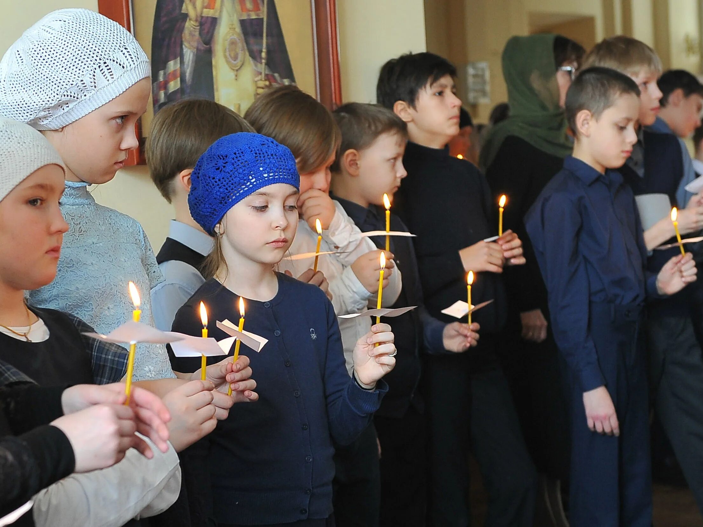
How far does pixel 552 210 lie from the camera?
3040 mm

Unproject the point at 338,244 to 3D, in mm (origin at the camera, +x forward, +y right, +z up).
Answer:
(2586, -40, 61)

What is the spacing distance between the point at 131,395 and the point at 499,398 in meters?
2.11

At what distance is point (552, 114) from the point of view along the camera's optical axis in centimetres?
415

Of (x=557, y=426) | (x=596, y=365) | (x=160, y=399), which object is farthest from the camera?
(x=557, y=426)

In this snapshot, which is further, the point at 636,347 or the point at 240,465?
the point at 636,347

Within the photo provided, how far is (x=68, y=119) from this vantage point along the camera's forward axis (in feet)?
5.58

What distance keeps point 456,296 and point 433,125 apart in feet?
2.27

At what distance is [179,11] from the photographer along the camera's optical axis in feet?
8.47

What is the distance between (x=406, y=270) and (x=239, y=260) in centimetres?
99

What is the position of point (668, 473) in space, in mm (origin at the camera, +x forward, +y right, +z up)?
(4323, 1687, -1119)

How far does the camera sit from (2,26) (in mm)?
2258

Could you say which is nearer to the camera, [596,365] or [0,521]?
[0,521]

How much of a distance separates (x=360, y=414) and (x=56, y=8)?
147 centimetres

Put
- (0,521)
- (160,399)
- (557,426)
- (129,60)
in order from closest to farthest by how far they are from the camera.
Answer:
(0,521)
(160,399)
(129,60)
(557,426)

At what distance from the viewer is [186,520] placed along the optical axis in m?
1.68

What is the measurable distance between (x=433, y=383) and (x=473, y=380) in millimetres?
179

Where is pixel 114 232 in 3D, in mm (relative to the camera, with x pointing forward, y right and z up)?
(1815, -529, 70)

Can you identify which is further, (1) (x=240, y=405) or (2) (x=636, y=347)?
(2) (x=636, y=347)

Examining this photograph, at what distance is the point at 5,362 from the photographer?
53.4 inches

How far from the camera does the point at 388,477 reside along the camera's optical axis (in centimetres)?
286

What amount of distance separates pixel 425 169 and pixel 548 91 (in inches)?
54.1

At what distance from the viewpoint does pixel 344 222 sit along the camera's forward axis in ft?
8.61
